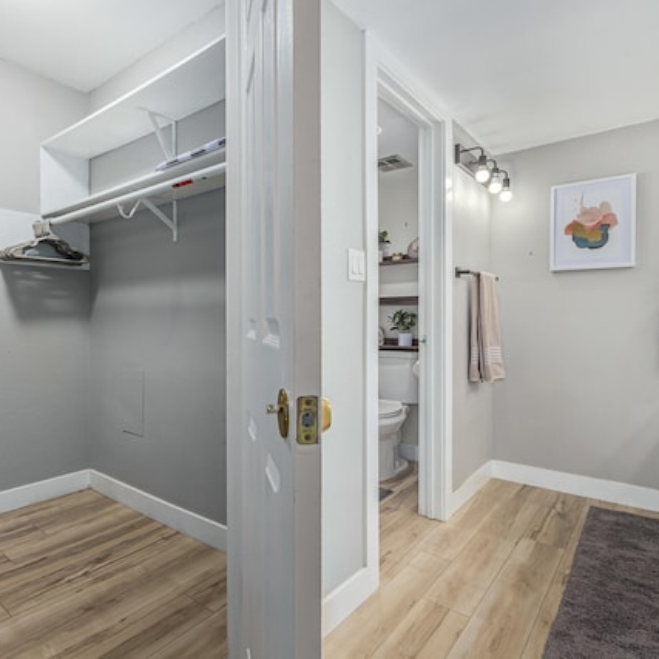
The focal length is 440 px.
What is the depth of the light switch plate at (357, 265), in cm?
172.9
